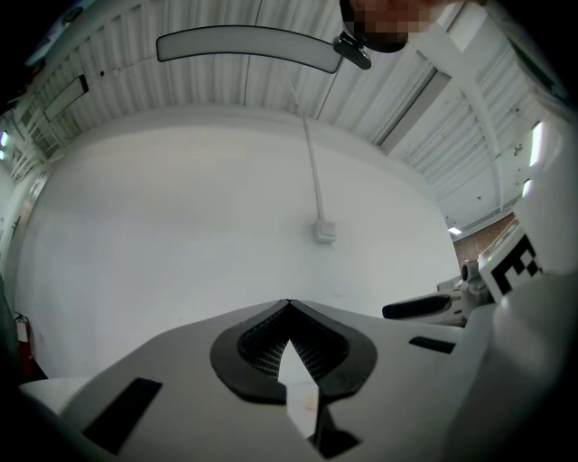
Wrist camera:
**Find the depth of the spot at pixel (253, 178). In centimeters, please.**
about 60.2 centimeters

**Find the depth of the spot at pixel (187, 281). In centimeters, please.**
about 37.5 centimeters

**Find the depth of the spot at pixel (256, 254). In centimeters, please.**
about 47.1 centimeters

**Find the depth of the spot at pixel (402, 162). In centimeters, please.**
about 130.9 centimeters

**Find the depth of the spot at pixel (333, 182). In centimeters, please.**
about 73.3 centimeters

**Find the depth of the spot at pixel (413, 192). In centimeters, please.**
about 105.1 centimeters

